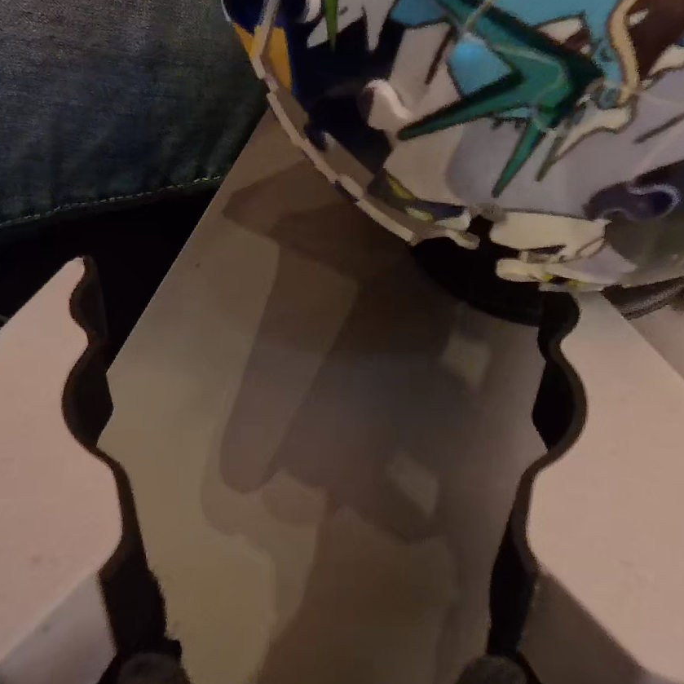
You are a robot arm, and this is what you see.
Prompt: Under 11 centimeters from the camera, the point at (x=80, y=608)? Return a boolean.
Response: True

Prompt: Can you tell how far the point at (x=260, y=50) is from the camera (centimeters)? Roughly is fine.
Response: Around 9 centimeters.

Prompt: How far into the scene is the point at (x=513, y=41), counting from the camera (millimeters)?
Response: Roughly 71 millimeters from the viewpoint.

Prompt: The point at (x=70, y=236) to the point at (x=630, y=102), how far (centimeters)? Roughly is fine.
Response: Looks like 35 centimeters.

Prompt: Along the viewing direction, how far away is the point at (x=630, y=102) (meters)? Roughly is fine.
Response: The point at (x=630, y=102) sits about 0.07 meters away.

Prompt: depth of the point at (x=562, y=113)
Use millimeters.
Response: It's roughly 75 millimeters from the lens.

